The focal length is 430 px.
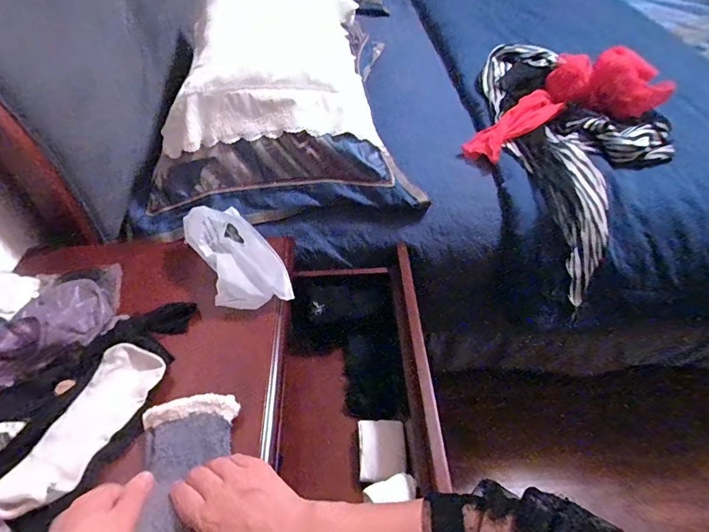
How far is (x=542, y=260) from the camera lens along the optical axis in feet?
2.46

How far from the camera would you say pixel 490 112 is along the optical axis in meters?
0.89

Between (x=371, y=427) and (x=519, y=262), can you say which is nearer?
(x=371, y=427)

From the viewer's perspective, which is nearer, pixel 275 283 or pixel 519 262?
pixel 275 283

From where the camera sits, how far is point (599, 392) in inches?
34.50

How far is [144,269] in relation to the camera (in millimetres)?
681

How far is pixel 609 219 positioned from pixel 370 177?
415 mm

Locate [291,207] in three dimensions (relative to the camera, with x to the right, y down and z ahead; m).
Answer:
(-0.111, -0.102, 0.750)

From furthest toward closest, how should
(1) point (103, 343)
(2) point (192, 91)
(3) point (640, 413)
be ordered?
(3) point (640, 413)
(2) point (192, 91)
(1) point (103, 343)

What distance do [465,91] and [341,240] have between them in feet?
1.71

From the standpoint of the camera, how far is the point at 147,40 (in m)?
0.85

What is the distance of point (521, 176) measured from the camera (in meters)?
0.76

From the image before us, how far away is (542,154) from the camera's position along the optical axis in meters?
0.78

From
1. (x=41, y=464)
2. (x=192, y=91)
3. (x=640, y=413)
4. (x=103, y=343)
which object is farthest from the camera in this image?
(x=640, y=413)

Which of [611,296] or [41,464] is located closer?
[41,464]

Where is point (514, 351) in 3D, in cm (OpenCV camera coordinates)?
(33.2, 17.8, 88.9)

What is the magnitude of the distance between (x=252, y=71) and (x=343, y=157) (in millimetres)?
210

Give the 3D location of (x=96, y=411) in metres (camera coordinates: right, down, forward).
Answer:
(-0.300, 0.169, 0.497)

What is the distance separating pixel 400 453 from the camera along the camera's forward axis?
59.7 cm

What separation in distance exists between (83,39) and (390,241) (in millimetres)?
605

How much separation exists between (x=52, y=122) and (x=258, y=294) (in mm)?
422

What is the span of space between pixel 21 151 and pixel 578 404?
1.10 metres

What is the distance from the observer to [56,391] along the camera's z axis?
50.4 centimetres
